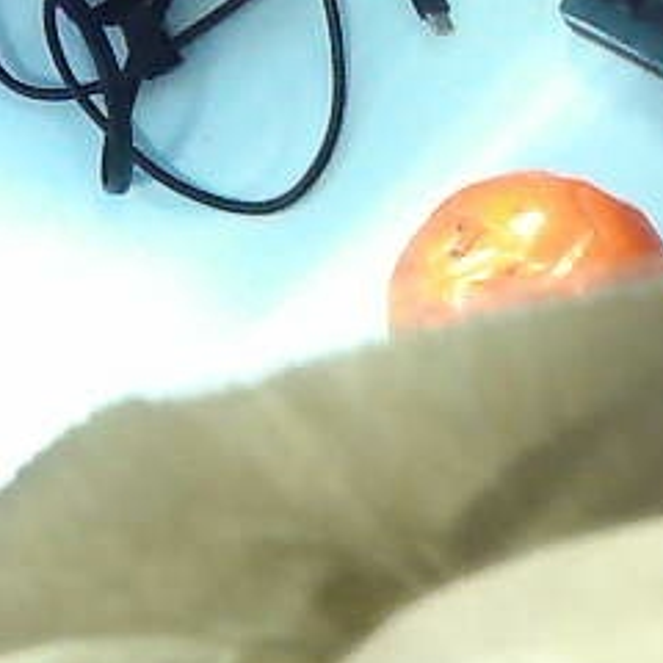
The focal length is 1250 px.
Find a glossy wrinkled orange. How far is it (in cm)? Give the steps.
Position in the image: (523, 238)
Opposite edges: (397, 268), (639, 212)
Size in the image = √((639 - 397)² + (268 - 212)²) = 248 px
Actual size ≈ 6.6 cm
Distance = focal length × actual size / size in the image = 1250 × 6.6 / 248 = 33.3 cm
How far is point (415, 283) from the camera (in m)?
0.333
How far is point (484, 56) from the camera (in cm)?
40.4
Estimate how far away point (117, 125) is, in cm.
42.4
